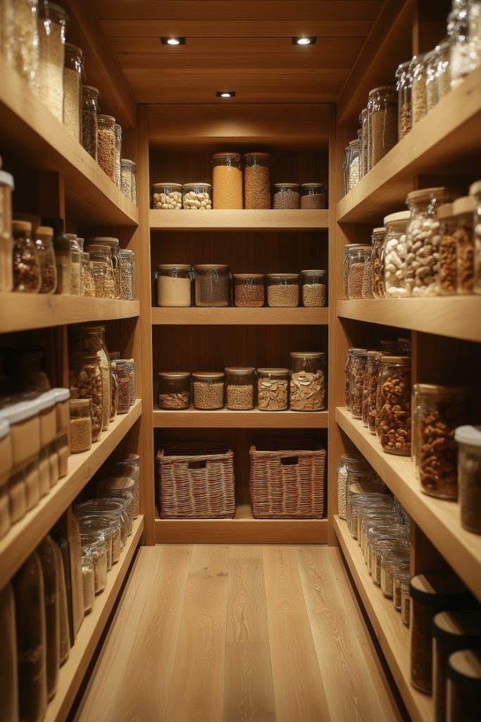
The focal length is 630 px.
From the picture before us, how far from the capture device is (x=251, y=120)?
9.43 feet

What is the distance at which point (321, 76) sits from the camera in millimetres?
2559

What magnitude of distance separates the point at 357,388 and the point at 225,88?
1373 millimetres

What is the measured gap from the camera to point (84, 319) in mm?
1739

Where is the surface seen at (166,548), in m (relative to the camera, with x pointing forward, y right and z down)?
(2.96, -0.35, 0.88)

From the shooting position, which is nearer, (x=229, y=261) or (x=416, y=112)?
(x=416, y=112)

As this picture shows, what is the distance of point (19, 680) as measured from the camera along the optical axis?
1.39 metres

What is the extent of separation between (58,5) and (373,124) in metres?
1.01

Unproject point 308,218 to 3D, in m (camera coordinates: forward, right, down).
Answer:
(2.92, 0.31, -0.66)

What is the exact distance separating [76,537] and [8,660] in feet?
2.05

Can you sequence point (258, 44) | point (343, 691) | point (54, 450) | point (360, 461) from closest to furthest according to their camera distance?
point (54, 450) → point (343, 691) → point (258, 44) → point (360, 461)

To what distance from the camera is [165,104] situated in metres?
2.86

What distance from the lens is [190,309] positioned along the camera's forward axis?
2945 mm

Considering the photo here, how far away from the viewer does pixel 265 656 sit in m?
2.07

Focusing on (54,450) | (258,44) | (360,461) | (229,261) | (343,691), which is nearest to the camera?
(54,450)

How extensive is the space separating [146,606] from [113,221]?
160cm

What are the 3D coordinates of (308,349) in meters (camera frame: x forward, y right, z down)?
(3.37, 0.36, -0.06)

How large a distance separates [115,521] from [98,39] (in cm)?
169

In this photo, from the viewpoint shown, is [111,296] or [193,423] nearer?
[111,296]

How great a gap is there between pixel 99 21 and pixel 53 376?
1.18 metres

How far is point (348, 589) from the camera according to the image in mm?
2525

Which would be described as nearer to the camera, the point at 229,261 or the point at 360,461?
the point at 360,461

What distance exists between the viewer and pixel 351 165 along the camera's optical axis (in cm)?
257
